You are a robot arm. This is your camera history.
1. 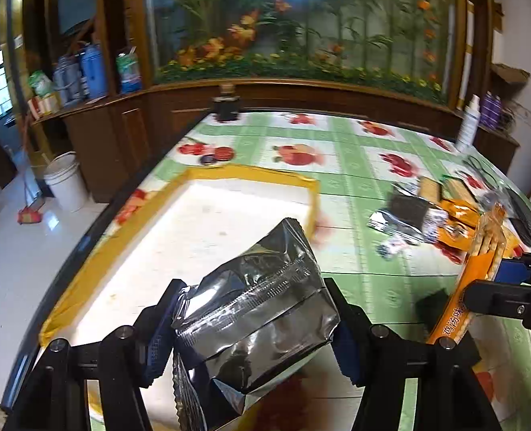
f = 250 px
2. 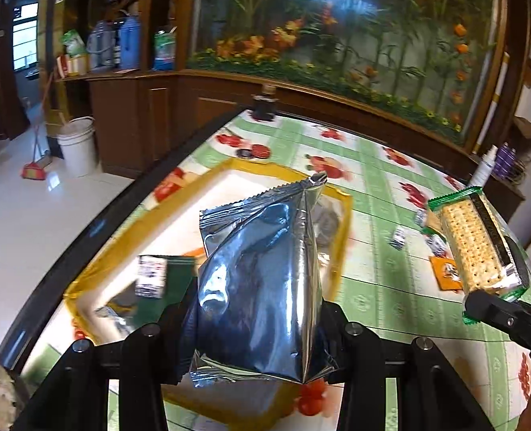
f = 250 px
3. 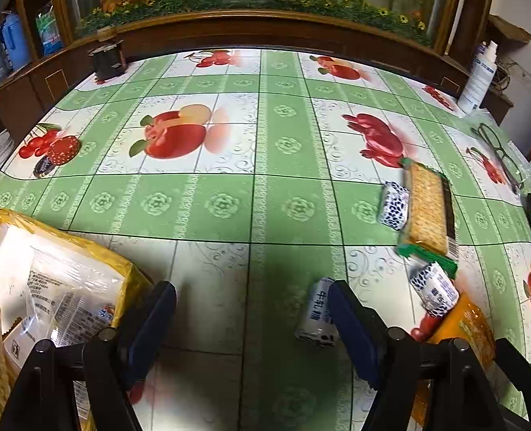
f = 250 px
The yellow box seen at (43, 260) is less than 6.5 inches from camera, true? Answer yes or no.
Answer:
yes
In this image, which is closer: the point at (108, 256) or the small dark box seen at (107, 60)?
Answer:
the point at (108, 256)
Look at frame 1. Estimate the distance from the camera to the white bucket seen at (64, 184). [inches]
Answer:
51.5 inches
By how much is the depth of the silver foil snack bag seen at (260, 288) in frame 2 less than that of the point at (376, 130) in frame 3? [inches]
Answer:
6.3 inches
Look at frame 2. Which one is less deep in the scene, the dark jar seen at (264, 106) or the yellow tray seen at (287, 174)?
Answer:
the yellow tray
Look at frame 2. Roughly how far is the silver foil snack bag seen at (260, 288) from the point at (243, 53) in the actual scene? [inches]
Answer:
54.0 inches
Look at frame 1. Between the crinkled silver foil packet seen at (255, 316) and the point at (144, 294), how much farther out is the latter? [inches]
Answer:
4.9 inches
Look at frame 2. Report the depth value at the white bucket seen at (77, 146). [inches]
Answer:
51.8 inches
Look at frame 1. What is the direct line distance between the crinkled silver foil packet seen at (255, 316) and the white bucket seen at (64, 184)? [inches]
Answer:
74.3 inches
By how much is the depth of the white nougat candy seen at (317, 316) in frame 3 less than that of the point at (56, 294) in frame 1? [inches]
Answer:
2.9 inches
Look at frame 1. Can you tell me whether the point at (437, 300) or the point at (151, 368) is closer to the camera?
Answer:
the point at (151, 368)
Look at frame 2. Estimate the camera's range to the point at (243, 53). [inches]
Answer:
44.0 inches
